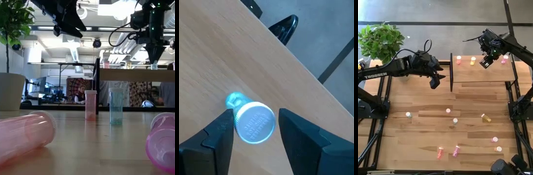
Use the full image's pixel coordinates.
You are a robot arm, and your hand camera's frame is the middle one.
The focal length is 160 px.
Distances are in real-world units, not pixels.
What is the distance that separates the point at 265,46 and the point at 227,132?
0.373ft

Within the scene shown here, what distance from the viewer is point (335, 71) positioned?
140.7cm

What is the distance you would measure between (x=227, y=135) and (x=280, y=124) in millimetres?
41

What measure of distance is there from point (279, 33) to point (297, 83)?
15.4 centimetres

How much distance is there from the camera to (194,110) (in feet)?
0.478

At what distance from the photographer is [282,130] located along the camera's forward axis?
100 millimetres

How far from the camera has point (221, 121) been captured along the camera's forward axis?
3.13 inches

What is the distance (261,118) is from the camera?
0.313ft

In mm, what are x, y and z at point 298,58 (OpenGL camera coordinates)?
(239, 223, -1261)

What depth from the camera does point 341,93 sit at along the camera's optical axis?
1.469m

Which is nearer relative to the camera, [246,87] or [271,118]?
[271,118]

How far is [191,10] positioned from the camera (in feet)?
0.442

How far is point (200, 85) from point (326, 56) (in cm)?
134.5

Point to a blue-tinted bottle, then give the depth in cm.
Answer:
[254, 123], 9.4 cm

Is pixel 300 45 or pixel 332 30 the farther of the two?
pixel 332 30

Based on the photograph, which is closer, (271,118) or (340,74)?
(271,118)

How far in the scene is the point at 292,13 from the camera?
1.196m

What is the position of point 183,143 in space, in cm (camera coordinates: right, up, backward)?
(-3.2, -2.2, -5.7)
